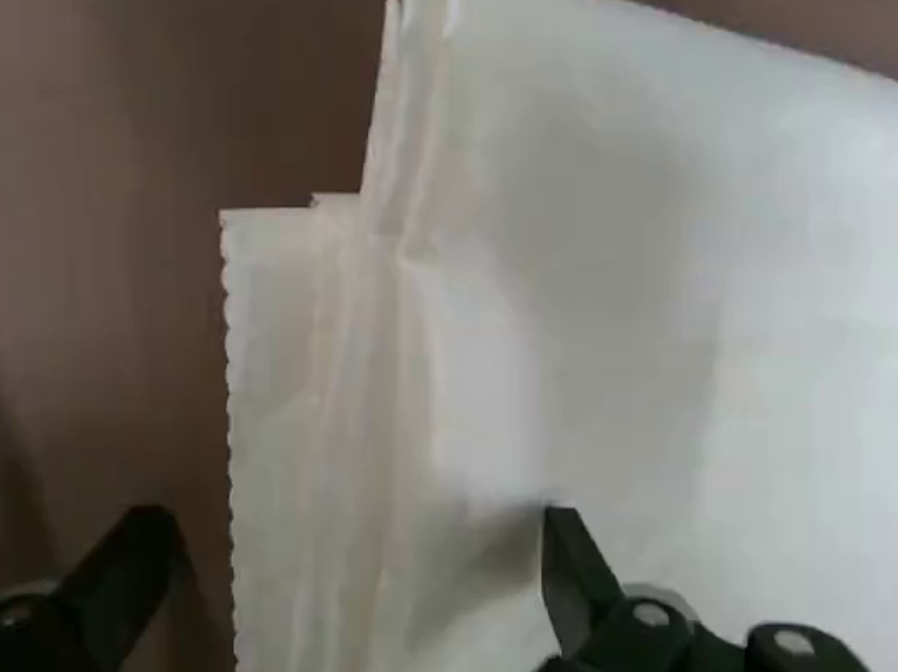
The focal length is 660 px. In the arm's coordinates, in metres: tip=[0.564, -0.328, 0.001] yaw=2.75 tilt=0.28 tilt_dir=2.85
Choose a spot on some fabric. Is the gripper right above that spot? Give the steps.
Fabric: pixel (616, 288)
Going straight down, the gripper lands at: (358, 517)
Offset right in the image ≈ 0.061 m
Offset up in the image ≈ 0.054 m
Image right, in the arm's axes = (cos(yaw), sin(yaw)) = (cos(2.75), sin(2.75)) = (-0.924, 0.382)
Image up, in the arm's axes = (-sin(yaw), cos(yaw)) = (-0.382, -0.924)
Move = offset right * image right + offset up * image up = 0.061 * (-0.924, 0.382) + 0.054 * (-0.382, -0.924) = (-0.077, -0.027) m
New position = tip + move = (0.564, -0.328) + (-0.077, -0.027) = (0.487, -0.355) m
Length of the move = sqrt((-0.077)^2 + (-0.027)^2) = 0.082 m
Lined up (within 0.02 m)? 0.082 >= 0.02, so no
